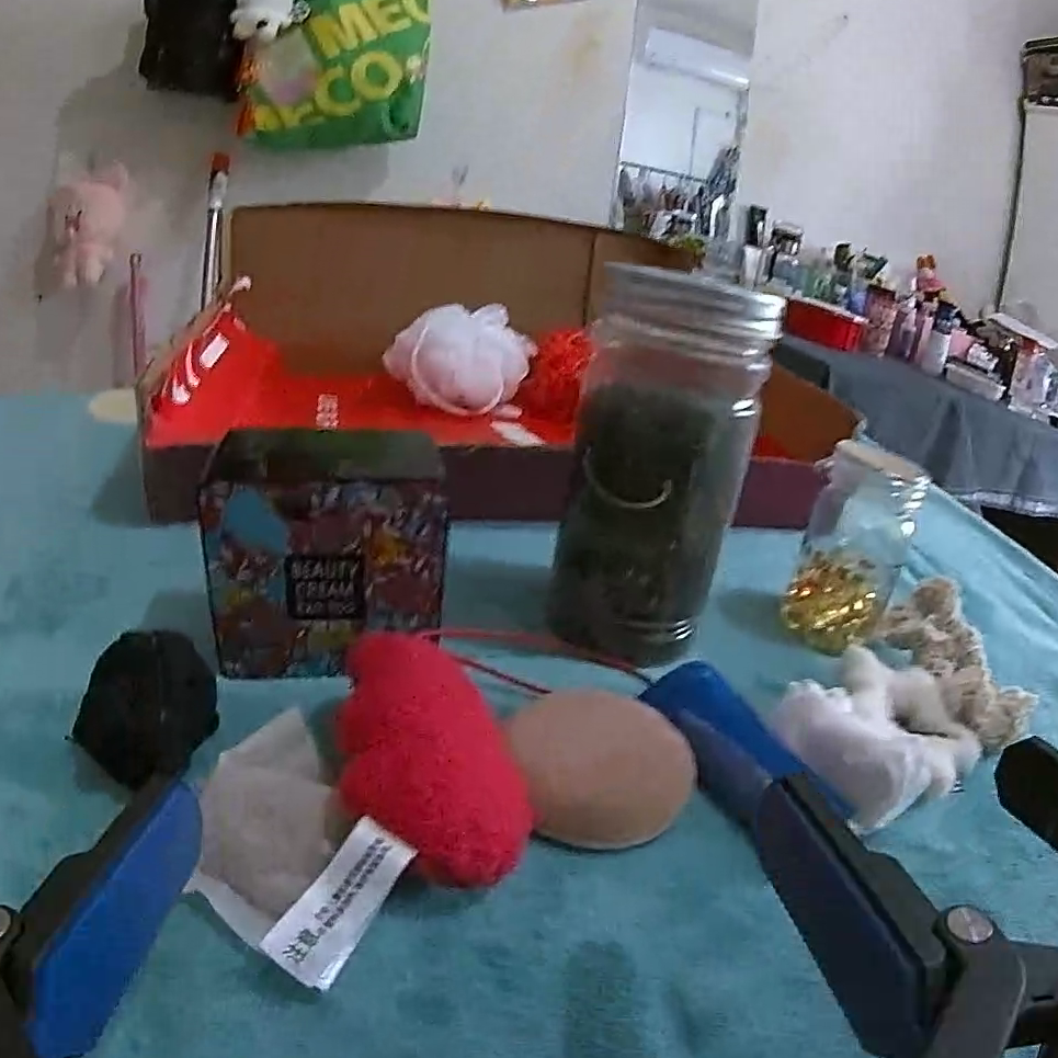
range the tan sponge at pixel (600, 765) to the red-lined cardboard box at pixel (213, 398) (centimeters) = 29.4
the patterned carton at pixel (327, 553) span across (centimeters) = 6.7
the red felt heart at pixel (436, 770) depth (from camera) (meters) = 0.135
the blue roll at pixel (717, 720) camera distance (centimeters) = 17.7
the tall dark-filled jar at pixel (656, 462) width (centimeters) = 5.5
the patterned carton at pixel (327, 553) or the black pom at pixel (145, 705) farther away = patterned carton
